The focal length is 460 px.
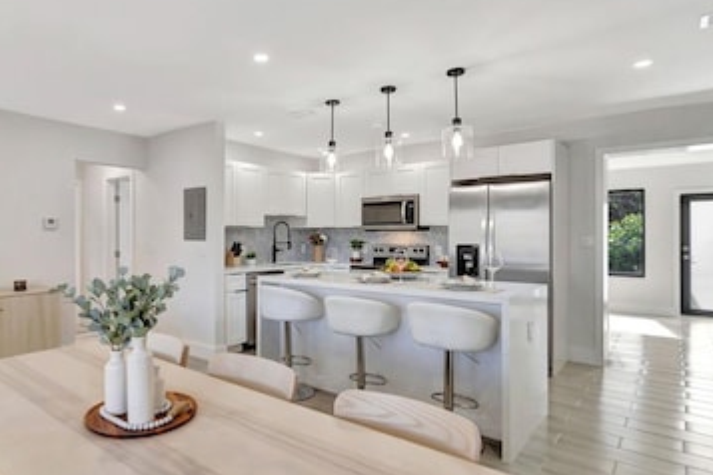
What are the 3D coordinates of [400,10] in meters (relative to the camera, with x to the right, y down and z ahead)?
(0.20, -1.19, 2.47)

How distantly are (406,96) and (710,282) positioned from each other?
6.66 meters

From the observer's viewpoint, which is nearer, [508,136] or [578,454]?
[578,454]

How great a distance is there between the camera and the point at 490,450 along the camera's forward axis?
9.75 feet

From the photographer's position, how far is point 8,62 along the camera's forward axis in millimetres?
2798

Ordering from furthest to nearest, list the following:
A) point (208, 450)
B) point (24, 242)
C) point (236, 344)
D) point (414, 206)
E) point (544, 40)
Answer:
point (414, 206)
point (236, 344)
point (24, 242)
point (544, 40)
point (208, 450)

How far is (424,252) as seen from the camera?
6190 millimetres

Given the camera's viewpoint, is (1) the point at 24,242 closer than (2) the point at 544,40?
No

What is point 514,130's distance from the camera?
5471mm

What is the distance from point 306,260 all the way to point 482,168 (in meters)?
2.84

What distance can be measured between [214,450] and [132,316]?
19.6 inches

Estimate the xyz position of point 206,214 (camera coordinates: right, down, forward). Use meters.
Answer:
(-1.60, -0.24, 4.59)

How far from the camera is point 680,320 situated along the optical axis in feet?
25.6

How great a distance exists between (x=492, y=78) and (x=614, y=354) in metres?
3.58

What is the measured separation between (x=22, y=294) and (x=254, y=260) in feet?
8.80

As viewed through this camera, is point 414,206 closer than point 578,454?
No

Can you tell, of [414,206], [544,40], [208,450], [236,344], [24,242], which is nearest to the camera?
[208,450]

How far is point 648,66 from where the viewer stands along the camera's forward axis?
11.8ft

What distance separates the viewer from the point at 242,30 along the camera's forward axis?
2573 mm

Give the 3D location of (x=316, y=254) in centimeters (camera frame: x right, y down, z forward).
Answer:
(-67, 25, 674)

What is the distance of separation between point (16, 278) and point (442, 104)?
14.3 ft

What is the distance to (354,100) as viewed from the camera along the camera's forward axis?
4074mm

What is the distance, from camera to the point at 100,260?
20.3ft
